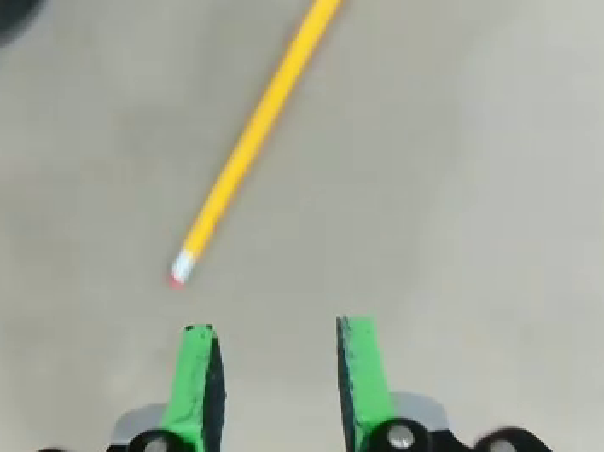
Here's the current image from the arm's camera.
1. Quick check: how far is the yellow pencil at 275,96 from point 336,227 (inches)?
2.5 inches
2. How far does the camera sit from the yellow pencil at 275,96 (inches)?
9.5 inches
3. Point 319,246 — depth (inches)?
10.7 inches
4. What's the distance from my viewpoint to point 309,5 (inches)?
8.9 inches
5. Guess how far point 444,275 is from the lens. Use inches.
11.1 inches
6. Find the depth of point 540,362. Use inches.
12.2 inches
